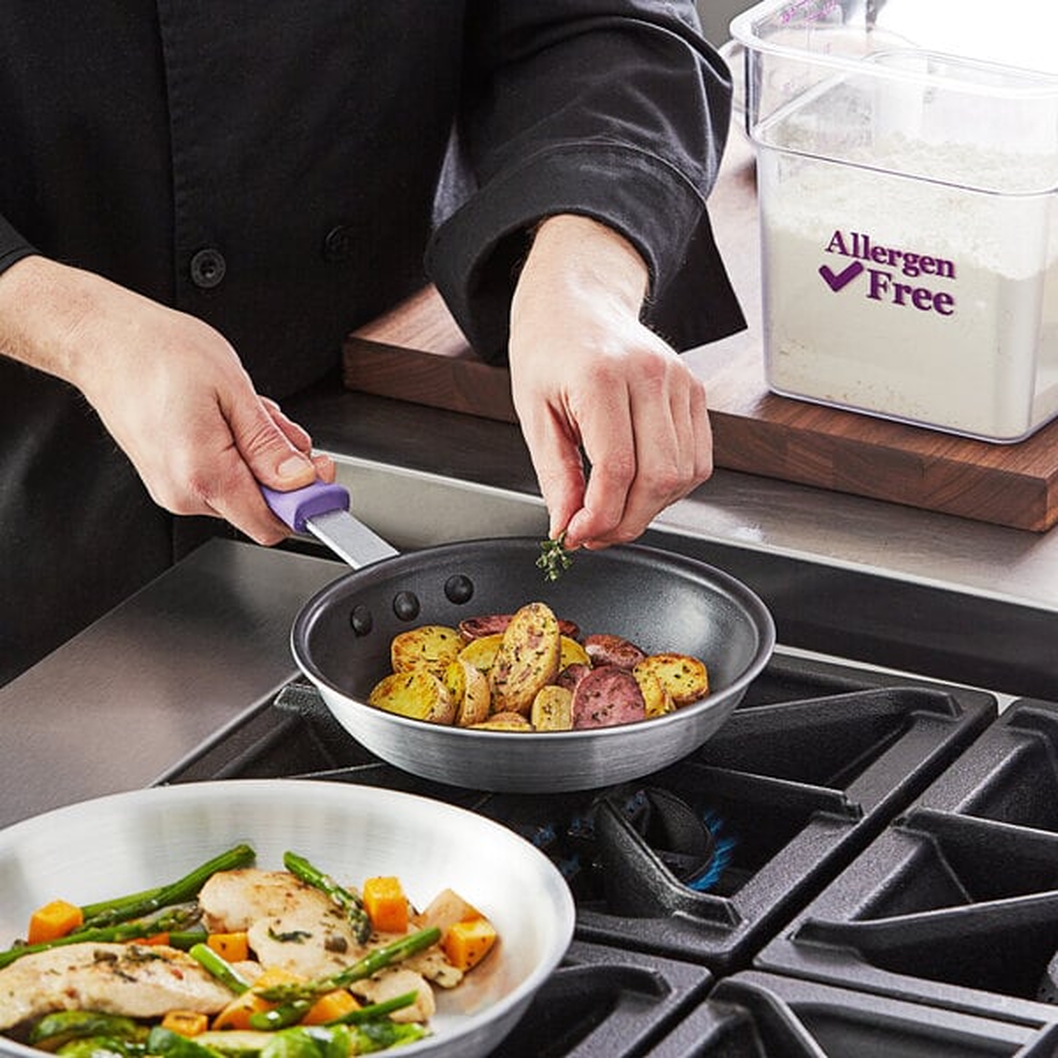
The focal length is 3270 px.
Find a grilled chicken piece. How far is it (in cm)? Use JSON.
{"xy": [311, 933], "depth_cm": 119.8}
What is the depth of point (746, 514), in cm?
155.3
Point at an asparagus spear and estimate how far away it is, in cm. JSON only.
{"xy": [353, 968], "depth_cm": 117.6}
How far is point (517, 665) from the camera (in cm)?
136.8
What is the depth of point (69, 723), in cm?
142.7
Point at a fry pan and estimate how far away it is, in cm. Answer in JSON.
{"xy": [506, 586], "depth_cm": 146.5}
